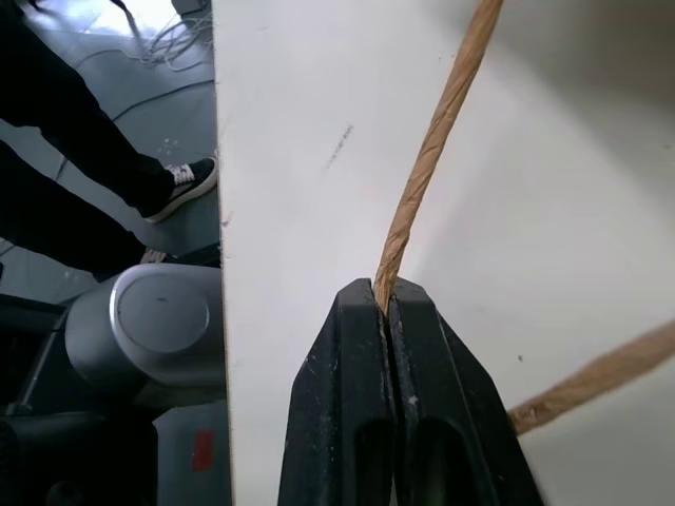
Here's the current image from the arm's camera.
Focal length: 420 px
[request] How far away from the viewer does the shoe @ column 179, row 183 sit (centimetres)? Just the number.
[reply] 127.3
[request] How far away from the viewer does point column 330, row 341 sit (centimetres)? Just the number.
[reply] 7.3
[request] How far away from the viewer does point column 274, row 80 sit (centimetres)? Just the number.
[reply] 18.2
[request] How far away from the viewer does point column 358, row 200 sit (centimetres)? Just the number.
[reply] 13.8
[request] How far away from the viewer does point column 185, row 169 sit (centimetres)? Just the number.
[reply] 129.6
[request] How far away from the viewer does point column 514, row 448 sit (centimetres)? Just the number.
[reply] 5.7
